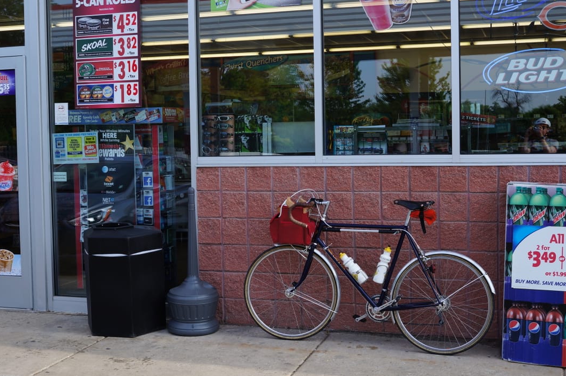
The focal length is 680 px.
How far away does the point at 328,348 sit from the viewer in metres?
5.28

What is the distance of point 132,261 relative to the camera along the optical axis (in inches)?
217

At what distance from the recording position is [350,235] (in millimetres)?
5644

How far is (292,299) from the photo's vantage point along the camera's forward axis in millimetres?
5740

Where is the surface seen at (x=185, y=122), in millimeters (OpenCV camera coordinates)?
(-881, -590, 6159)

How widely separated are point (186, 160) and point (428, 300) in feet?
7.98

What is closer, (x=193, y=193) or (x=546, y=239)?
(x=546, y=239)

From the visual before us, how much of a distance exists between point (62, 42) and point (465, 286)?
4.24m

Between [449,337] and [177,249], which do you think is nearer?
[449,337]

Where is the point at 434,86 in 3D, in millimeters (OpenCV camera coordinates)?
(1230, -823, 5542)

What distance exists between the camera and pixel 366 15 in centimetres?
573

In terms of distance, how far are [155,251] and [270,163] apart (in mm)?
1219

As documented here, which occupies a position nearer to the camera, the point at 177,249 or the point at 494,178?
the point at 494,178

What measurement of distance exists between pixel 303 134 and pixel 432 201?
4.16 ft

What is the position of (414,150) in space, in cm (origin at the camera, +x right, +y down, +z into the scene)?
(106, -31, 553)

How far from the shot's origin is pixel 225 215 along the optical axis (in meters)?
5.91

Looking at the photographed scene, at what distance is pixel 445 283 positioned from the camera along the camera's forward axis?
5.36m

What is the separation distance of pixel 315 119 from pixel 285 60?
598 mm

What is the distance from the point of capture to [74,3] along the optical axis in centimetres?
632

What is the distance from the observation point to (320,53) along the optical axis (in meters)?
5.75

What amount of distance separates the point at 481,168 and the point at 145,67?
3.08 metres
